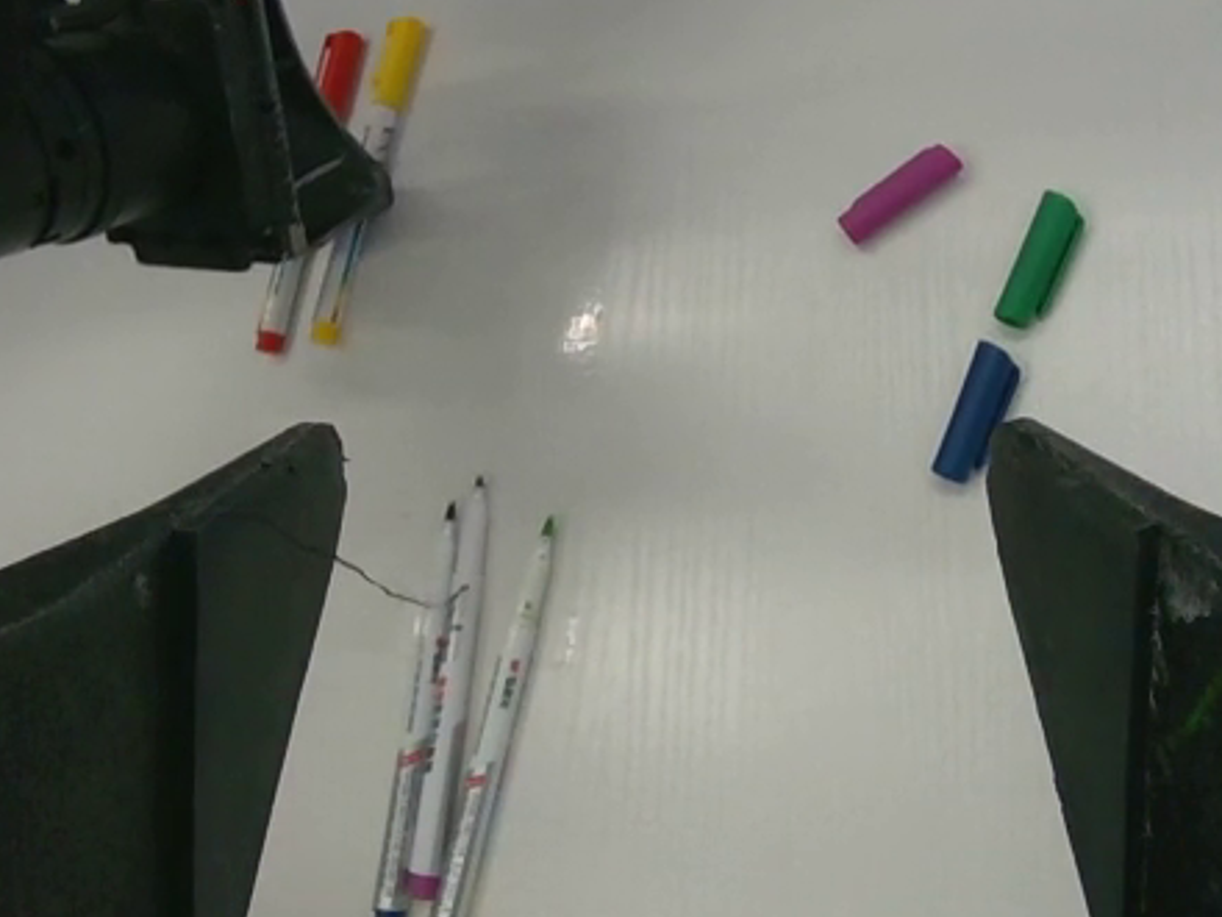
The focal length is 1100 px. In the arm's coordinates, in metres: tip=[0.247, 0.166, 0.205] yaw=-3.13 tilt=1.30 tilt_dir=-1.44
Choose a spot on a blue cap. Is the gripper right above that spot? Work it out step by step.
Blue cap: pixel (990, 387)
Going straight down, the gripper lands at: (922, 614)
Offset right in the image ~ 0.027 m
Offset up in the image ~ 0.062 m
Image right, in the arm's axes = (cos(yaw), sin(yaw)) = (cos(-3.13), sin(-3.13)) = (-1.000, -0.012)
Image up, in the arm's axes = (-sin(yaw), cos(yaw)) = (0.012, -1.000)
Move = offset right * image right + offset up * image up = 0.027 * (-1.000, -0.012) + 0.062 * (0.012, -1.000) = (-0.026, -0.062) m
New position = tip + move = (0.247, 0.166) + (-0.026, -0.062) = (0.221, 0.104) m
Length of the move = sqrt((-0.026)**2 + (-0.062)**2) = 0.067 m
Lined up (within 0.02 m)? 0.067 >= 0.02, so no
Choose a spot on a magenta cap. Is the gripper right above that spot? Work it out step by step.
Magenta cap: pixel (934, 165)
Going straight down, the gripper lands at: (922, 614)
Offset right in the image ~ 0.018 m
Offset up in the image ~ 0.136 m
Image right, in the arm's axes = (cos(yaw), sin(yaw)) = (cos(-3.13), sin(-3.13)) = (-1.000, -0.012)
Image up, in the arm's axes = (-sin(yaw), cos(yaw)) = (0.012, -1.000)
Move = offset right * image right + offset up * image up = 0.018 * (-1.000, -0.012) + 0.136 * (0.012, -1.000) = (-0.016, -0.136) m
New position = tip + move = (0.247, 0.166) + (-0.016, -0.136) = (0.231, 0.030) m
Length of the move = sqrt((-0.016)**2 + (-0.136)**2) = 0.137 m
Lined up (within 0.02 m)? 0.137 >= 0.02, so no
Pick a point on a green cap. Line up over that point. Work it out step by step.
Green cap: pixel (1056, 226)
Going straight down, the gripper lands at: (922, 614)
Offset right in the image ~ 0.051 m
Offset up in the image ~ 0.108 m
Image right, in the arm's axes = (cos(yaw), sin(yaw)) = (cos(-3.13), sin(-3.13)) = (-1.000, -0.012)
Image up, in the arm's axes = (-sin(yaw), cos(yaw)) = (0.012, -1.000)
Move = offset right * image right + offset up * image up = 0.051 * (-1.000, -0.012) + 0.108 * (0.012, -1.000) = (-0.050, -0.109) m
New position = tip + move = (0.247, 0.166) + (-0.050, -0.109) = (0.197, 0.057) m
Length of the move = sqrt((-0.050)**2 + (-0.109)**2) = 0.120 m
Lined up already (within 0.02 m)? 0.120 >= 0.02, so no
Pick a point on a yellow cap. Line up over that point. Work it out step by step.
Yellow cap: pixel (395, 68)
Going straight down, the gripper lands at: (922, 614)
Offset right in the image ~ -0.190 m
Offset up in the image ~ 0.225 m
Image right, in the arm's axes = (cos(yaw), sin(yaw)) = (cos(-3.13), sin(-3.13)) = (-1.000, -0.012)
Image up, in the arm's axes = (-sin(yaw), cos(yaw)) = (0.012, -1.000)
Move = offset right * image right + offset up * image up = -0.190 * (-1.000, -0.012) + 0.225 * (0.012, -1.000) = (0.193, -0.223) m
New position = tip + move = (0.247, 0.166) + (0.193, -0.223) = (0.440, -0.057) m
Length of the move = sqrt(0.193**2 + (-0.223)**2) = 0.295 m
Lined up already (within 0.02 m)? 0.295 >= 0.02, so no
